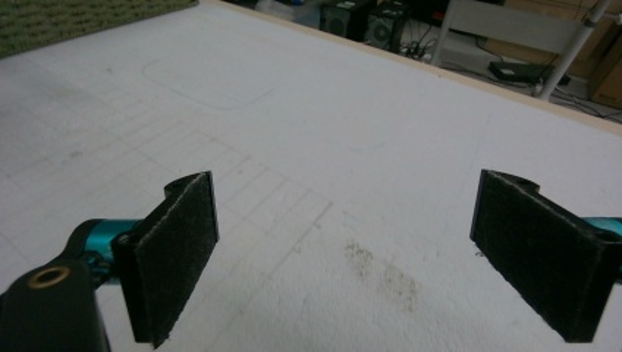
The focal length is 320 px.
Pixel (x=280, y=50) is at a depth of 41 cm.
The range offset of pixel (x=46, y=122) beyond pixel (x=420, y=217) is 5 cm.
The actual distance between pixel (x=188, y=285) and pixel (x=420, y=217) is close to 18 cm.
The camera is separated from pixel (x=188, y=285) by 8 cm.
